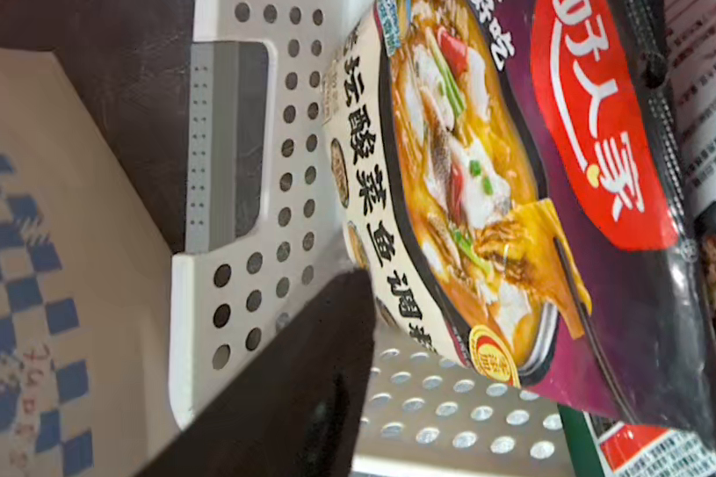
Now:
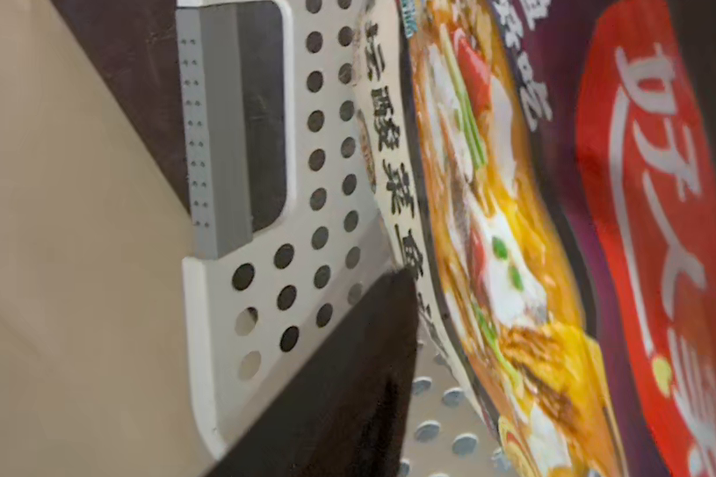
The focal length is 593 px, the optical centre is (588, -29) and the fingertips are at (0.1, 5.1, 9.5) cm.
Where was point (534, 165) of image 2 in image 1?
[502, 92]
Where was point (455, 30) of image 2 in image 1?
[438, 28]
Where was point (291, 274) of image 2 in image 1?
[259, 280]
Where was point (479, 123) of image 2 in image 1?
[459, 83]
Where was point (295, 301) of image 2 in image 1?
[260, 305]
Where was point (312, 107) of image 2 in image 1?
[285, 136]
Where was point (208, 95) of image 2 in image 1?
[213, 113]
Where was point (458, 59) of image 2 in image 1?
[441, 47]
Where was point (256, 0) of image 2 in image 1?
[252, 41]
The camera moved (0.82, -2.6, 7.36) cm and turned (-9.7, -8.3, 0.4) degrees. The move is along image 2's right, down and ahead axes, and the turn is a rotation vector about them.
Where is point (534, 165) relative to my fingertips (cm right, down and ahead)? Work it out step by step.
In image 1: (502, 92)
Lens distortion: small
Corrected for the turn = (502, 92) rotated by (9.7, 8.3, -0.4) degrees = (590, -11)
Parallax in y = -11 - 165 = -176 px
Pixels from centre = -11 - (-29) = 18 px
Depth = (focal length × move down - pixels from centre × move ahead) / parallax = (593 × (-2.6) - 18 × 7.36) / (-176) = (-1541.8 - 132.48) / (-176) = -1674.28 / (-176) = 9.5 cm
Right of the camera ≈ -0.9 cm
Down from the camera ≈ 2.9 cm
From the fingertips = (right, down, depth) - fingertips = (-0.9, 2.9, 9.5) - (0.1, 5.1, 9.5) = (-1.0, -2.2, 0.0) cm
Is that point where the fingertips would close? no
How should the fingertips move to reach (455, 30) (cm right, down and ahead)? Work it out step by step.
In image 1: (438, 28)
Lens distortion: small
Corrected for the turn = (438, 28) rotated by (9.7, 8.3, -0.4) degrees = (527, -72)
Parallax in y = -72 - 30 = -102 px
Pixels from centre = -72 - (-29) = -43 px
Depth = (focal length × move down - pixels from centre × move ahead) / parallax = (593 × (-2.6) - (-43) × 7.36) / (-102) = (-1541.8 - (-316.48)) / (-102) = -1225.32 / (-102) = 12.0 cm
Right of the camera = (x - centre x) × depth / focal length = (455 - 588) × 12.0 / 593 = -2.7 cm
Down from the camera = (y - centre y) × depth / focal length = (30 - (-29)) × 12.0 / 593 = 1.2 cm
From the fingertips = (right, down, depth) - fingertips = (-2.7, 1.2, 12.0) - (0.1, 5.1, 9.5) = (-2.8, -3.9, 2.5) cm
Is that point where the fingertips would close? no
